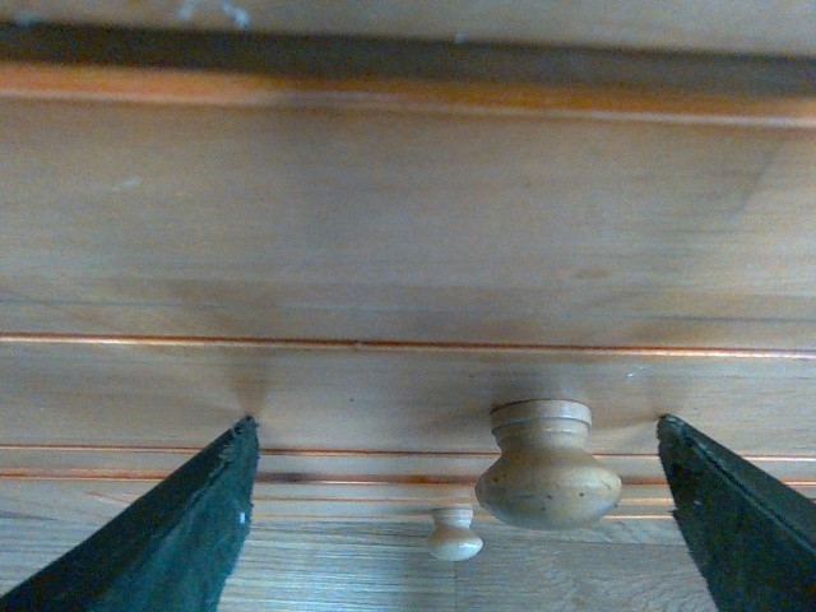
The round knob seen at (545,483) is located 1 in from the end effector's fingertips.
